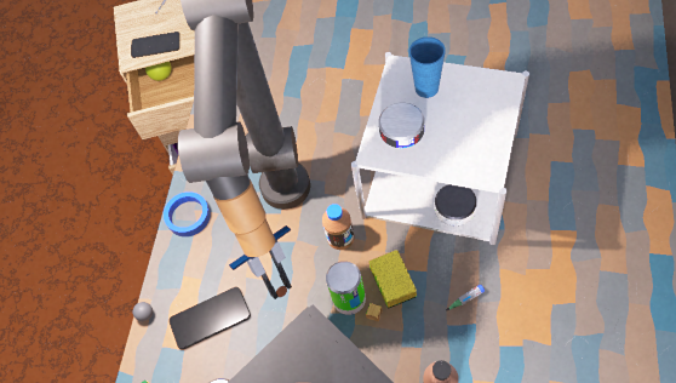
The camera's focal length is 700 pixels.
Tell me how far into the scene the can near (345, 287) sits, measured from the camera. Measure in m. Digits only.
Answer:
1.28
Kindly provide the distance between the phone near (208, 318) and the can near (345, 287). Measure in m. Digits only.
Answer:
0.31
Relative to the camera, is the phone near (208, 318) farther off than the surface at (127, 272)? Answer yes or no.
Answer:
No.
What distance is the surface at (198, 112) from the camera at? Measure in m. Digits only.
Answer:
1.04
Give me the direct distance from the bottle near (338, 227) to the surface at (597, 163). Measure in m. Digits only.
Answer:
0.57
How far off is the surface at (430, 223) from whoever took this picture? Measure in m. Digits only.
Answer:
1.45
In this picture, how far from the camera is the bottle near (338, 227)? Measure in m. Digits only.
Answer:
1.37
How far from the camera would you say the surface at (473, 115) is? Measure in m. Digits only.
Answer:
1.32
